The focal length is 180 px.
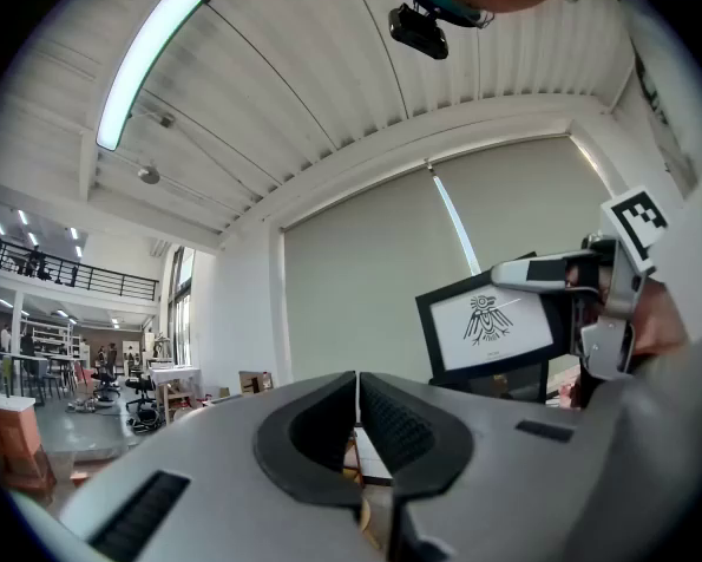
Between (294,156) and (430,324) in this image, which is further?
(294,156)

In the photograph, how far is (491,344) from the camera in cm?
15.0

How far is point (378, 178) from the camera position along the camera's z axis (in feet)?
5.41

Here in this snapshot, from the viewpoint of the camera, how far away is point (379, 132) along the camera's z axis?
4.717 feet

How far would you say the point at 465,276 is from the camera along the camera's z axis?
1.22m

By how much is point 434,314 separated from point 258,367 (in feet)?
6.64

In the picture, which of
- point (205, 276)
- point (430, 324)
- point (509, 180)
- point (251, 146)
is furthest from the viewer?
point (205, 276)

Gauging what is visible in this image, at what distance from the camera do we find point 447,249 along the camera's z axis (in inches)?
51.71

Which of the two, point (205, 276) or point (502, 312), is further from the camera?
point (205, 276)

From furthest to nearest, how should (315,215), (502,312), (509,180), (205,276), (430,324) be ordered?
(205,276), (315,215), (509,180), (430,324), (502,312)

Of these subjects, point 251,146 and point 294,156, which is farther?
point 294,156

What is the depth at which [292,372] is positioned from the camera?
66.00 inches

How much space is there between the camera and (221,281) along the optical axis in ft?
7.68

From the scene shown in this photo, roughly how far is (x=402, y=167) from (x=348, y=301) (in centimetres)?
141.3

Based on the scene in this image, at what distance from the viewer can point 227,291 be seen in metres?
2.21

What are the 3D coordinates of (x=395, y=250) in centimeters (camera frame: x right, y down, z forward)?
(38.6, -26.1, 149.7)

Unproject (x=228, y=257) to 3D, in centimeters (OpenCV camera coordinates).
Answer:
(-182.0, -34.6, 235.5)

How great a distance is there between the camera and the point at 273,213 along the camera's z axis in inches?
78.51

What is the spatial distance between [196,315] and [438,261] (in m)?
3.83

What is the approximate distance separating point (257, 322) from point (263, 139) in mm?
1821

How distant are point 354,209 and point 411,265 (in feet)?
2.74

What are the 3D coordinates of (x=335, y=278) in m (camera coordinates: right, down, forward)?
(-0.147, -0.028, 1.697)

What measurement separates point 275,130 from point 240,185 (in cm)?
79.7
